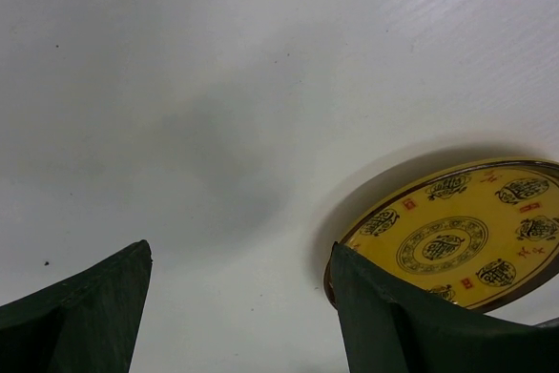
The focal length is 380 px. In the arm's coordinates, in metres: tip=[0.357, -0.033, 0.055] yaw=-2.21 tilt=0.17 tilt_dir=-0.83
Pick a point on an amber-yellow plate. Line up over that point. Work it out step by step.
Amber-yellow plate: pixel (468, 233)
Going straight down, the gripper lands at: (239, 181)
Gap right in the picture ≈ 0.133 m
Gap up in the picture ≈ -0.045 m
Picture right, in the arm's axes = (cos(yaw), sin(yaw)) = (cos(-2.21), sin(-2.21)) = (-0.597, -0.803)
Picture up, in the arm's axes = (-sin(yaw), cos(yaw)) = (0.803, -0.597)
Move = gap right * picture right + gap up * picture up = 0.133 * (-0.597, -0.803) + (-0.045) * (0.803, -0.597) = (-0.116, -0.080) m
Goal = tip + move = (0.357, -0.033) + (-0.116, -0.080) = (0.241, -0.113) m
Length of the move = sqrt((-0.116)^2 + (-0.080)^2) = 0.141 m
Lined up to begin with (within 0.02 m)? 0.141 >= 0.02, so no
